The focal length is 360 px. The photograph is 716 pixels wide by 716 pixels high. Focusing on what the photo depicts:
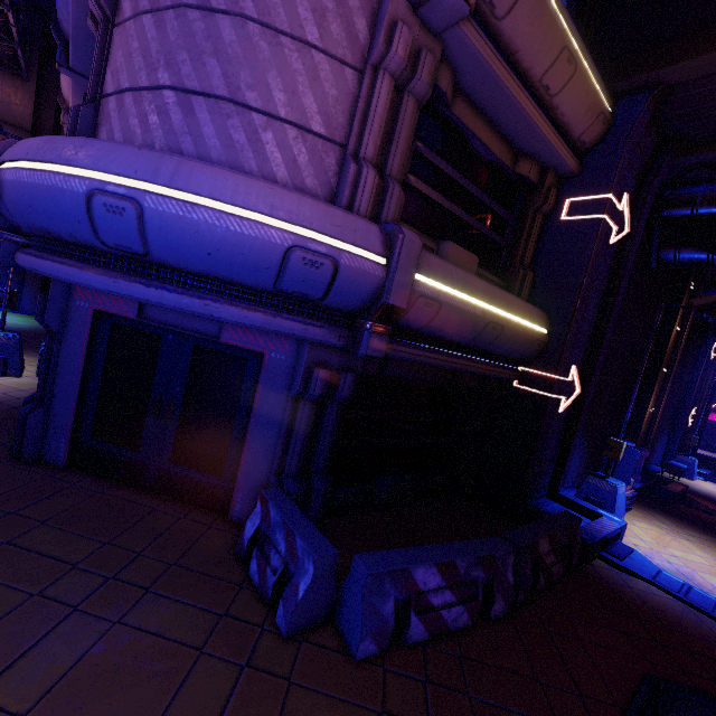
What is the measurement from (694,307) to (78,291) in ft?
41.4

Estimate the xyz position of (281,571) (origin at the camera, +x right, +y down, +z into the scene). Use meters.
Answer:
(-0.87, 2.42, 4.07)

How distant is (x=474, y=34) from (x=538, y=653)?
8.28 meters

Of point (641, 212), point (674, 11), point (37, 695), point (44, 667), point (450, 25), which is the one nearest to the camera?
point (37, 695)

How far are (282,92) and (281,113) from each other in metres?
0.26

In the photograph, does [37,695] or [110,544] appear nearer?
[37,695]

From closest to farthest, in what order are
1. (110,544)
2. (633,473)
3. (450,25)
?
(110,544) < (450,25) < (633,473)

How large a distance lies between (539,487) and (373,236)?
309 inches

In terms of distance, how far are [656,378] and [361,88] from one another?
1444cm

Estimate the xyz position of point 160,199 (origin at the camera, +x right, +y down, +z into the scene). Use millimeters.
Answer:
(-2047, -1641, 3711)

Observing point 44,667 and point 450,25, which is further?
point 450,25

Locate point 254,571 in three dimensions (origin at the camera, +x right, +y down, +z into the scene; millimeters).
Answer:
(-1270, 2616, 4395)

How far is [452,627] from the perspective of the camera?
14.3 ft

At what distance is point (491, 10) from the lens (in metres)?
5.16

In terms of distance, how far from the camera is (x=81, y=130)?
5.21 metres

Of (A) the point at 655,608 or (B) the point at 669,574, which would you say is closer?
(A) the point at 655,608

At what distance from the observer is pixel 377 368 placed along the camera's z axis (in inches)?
244

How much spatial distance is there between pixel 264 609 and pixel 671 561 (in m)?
9.02

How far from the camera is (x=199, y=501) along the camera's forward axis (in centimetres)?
561

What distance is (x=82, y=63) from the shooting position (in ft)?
27.2

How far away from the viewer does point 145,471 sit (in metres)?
5.68

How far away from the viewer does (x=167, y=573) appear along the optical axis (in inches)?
165

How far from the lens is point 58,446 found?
5.73 m
